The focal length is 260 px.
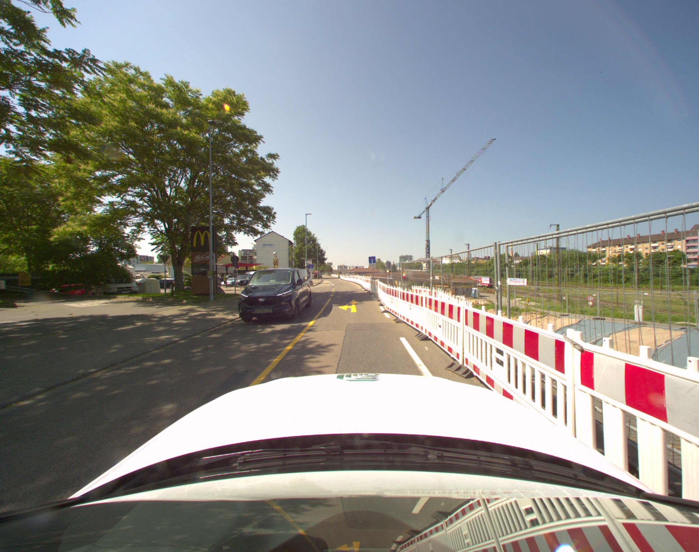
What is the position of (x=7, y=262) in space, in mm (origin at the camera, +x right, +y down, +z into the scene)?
(-27898, -965, 21034)

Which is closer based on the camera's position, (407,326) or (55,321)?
(407,326)

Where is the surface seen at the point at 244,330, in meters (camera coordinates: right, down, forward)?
(-3.35, 1.67, 7.97)

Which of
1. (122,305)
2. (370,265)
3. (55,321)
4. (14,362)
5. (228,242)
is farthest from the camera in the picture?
(370,265)

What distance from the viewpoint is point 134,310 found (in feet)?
37.3

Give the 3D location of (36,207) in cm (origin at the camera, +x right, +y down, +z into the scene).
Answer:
(-2516, -519, 2071)

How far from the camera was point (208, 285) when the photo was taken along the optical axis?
16.3 meters

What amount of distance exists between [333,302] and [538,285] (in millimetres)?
12018

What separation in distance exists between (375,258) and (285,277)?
1219 cm

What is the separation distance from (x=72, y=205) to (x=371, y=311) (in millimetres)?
15779

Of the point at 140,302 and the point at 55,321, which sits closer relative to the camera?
the point at 55,321

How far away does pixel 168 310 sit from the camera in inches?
453

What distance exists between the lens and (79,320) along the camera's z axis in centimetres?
893

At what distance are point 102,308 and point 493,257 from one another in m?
16.6

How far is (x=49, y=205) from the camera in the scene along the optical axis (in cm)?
1818

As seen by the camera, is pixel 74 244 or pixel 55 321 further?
pixel 74 244

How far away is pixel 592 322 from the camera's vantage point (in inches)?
717

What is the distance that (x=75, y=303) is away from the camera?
14812mm

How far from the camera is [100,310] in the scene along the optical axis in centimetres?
1164

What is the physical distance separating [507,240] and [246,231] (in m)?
19.9

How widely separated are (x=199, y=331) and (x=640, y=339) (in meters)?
20.0

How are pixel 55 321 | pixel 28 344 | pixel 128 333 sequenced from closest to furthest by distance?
pixel 28 344
pixel 128 333
pixel 55 321

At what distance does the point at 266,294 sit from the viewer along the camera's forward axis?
356 inches
